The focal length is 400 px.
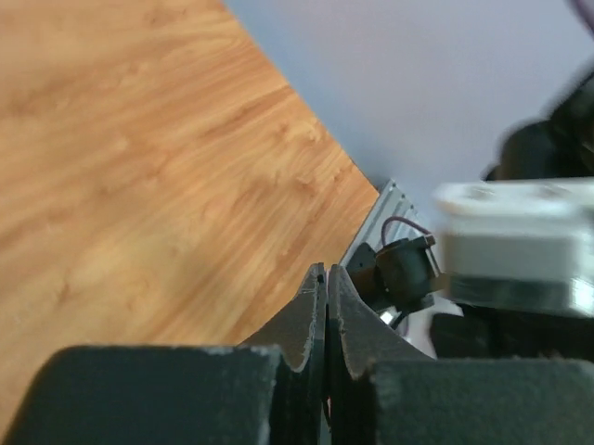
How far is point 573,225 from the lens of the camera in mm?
96

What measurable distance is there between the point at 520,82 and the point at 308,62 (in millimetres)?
364

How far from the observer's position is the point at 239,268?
48.4 cm

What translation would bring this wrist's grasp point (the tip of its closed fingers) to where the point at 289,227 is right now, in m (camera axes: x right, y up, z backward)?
(-0.021, 0.012, -0.417)

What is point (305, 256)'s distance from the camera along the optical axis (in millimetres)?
559

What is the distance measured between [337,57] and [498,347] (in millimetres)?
653

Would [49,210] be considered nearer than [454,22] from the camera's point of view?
Yes

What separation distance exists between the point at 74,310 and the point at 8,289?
1.95 inches

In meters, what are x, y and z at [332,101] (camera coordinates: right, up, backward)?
(0.069, 0.230, -0.760)

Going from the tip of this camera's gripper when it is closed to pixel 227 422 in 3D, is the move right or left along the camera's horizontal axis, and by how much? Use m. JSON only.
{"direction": "left", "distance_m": 0.017}

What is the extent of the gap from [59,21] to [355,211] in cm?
47.1

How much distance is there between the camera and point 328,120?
2.578 ft

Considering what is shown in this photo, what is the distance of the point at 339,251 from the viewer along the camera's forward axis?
60.7cm

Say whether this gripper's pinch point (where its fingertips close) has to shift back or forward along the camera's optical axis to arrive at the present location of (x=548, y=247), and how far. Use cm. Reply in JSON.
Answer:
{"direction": "back", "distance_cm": 5.0}

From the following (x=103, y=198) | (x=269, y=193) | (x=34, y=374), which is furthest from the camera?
(x=269, y=193)

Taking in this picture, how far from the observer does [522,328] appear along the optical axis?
14.8 cm

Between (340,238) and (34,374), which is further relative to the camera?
(340,238)

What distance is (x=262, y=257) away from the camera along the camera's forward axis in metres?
0.511

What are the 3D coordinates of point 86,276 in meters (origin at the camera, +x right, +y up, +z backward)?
(-0.188, -0.049, -0.375)

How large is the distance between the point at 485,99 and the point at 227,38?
43.9cm

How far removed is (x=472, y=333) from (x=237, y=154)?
0.464 meters

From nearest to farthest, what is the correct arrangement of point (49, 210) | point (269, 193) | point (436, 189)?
point (49, 210), point (269, 193), point (436, 189)

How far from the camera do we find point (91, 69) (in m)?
0.481

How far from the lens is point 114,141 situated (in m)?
0.457

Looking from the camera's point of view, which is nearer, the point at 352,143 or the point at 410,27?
the point at 410,27

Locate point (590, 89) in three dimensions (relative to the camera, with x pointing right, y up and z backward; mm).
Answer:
(146, 66, -186)

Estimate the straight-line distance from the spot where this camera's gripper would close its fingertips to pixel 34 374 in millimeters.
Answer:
290
